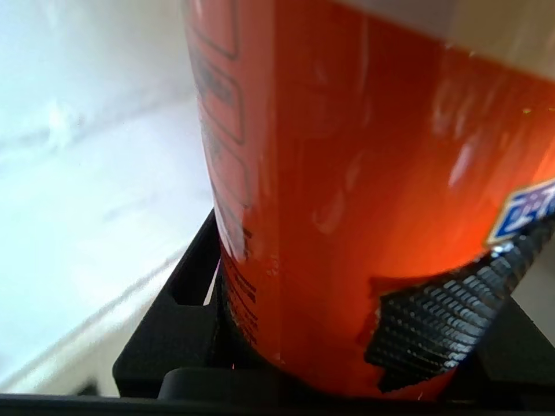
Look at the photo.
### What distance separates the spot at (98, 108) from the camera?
Close to 40.2 centimeters.

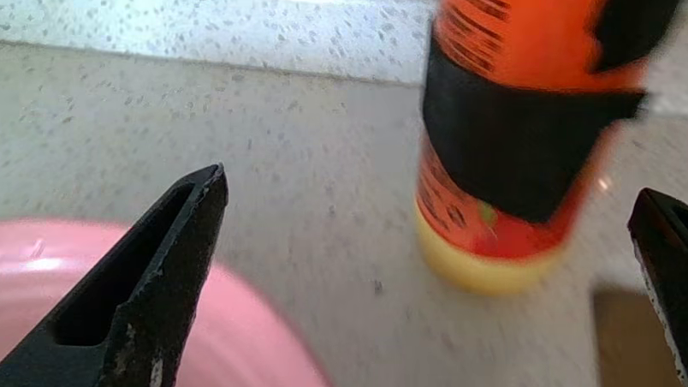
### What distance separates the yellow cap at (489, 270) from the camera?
Close to 17.1 centimeters.

